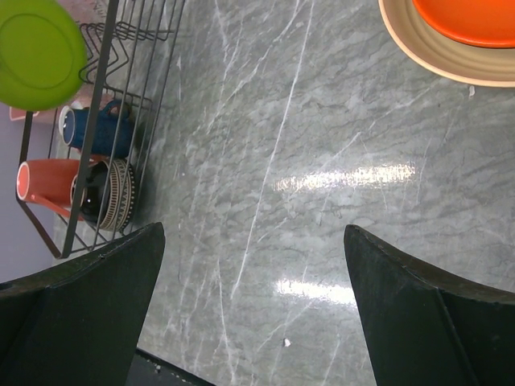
[request] From the viewpoint of someone looking back toward the camera, is the orange mug on their left or right?
[reply] right
[request] Which thirds line would the tan-yellow plate at (x=479, y=66) have to cross the centre of the frame to reach: left or right?
[reply] left
[request] Swinging the camera right or left would put the orange plate at (x=481, y=23) farther from the centre of view. Which is it?
[reply] left
[request] Which half of the picture (right or left) would you mask so that the orange mug stays visible?
[reply] right
